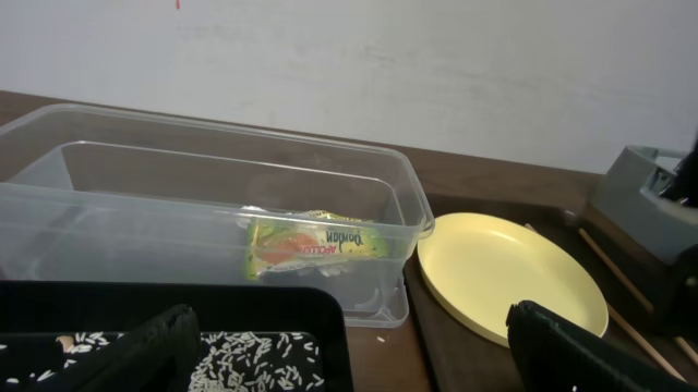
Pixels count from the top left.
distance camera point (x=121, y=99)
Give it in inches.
About 21.4 inches
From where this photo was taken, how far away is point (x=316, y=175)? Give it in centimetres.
About 35.1 centimetres
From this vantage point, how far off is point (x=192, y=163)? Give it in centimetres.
About 33.6 centimetres
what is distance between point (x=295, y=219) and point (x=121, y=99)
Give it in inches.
About 18.8 inches
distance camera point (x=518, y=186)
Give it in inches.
About 22.4 inches
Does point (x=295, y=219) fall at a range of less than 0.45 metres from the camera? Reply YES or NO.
YES
